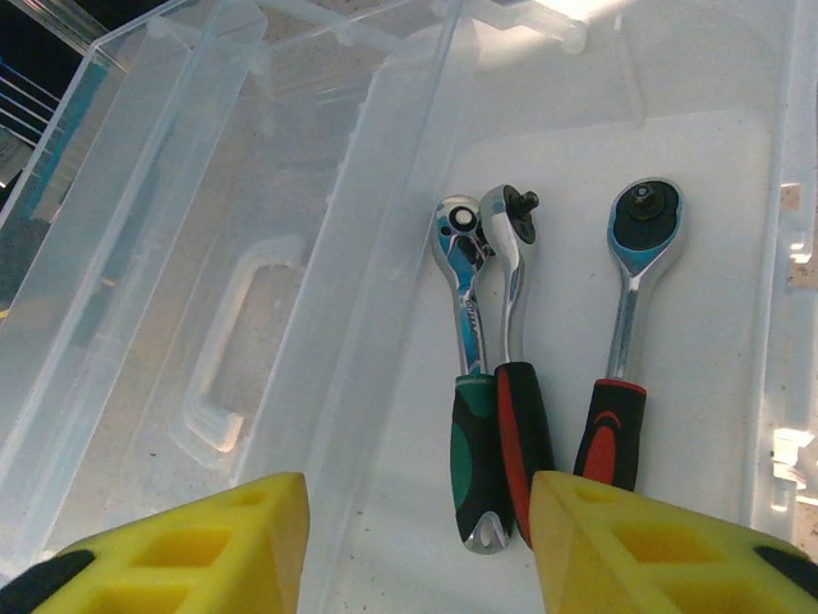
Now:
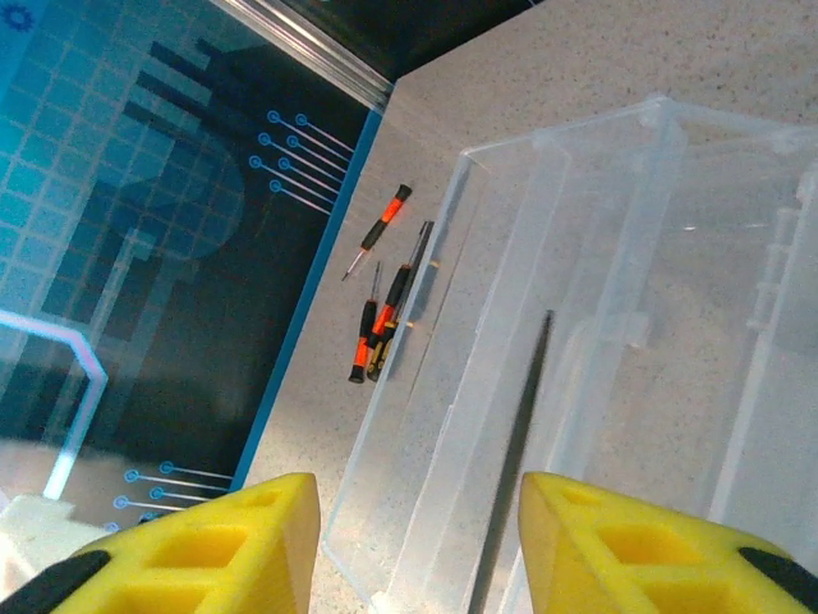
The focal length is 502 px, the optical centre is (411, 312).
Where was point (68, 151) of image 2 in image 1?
out of view
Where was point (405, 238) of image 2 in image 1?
hidden
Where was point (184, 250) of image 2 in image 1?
out of view
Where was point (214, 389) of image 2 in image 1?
out of view
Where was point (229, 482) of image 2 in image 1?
out of view
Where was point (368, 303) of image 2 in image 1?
hidden
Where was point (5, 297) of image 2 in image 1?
out of view
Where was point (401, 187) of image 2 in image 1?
hidden
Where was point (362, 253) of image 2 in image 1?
hidden
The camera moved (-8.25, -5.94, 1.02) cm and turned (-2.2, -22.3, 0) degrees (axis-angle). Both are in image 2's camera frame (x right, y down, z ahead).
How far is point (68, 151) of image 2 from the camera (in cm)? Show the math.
Match in image 1: out of view, so can't triangulate
Estimated depth ~ 60.3 cm
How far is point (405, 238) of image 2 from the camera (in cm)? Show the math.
Match in image 1: hidden, so can't triangulate
Estimated depth ~ 56.5 cm
